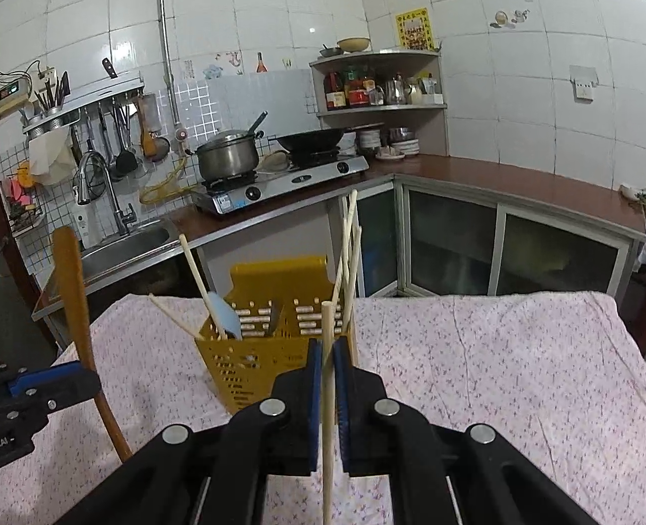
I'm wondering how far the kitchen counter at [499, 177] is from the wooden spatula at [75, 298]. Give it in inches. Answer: approximately 55.4 inches
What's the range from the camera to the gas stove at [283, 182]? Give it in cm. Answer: approximately 112.6 centimetres
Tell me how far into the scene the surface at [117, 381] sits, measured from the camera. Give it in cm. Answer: approximately 39.0 centimetres
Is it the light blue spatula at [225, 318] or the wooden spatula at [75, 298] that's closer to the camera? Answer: the wooden spatula
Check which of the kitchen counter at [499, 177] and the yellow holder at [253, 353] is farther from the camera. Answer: the kitchen counter
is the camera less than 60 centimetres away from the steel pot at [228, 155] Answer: nope
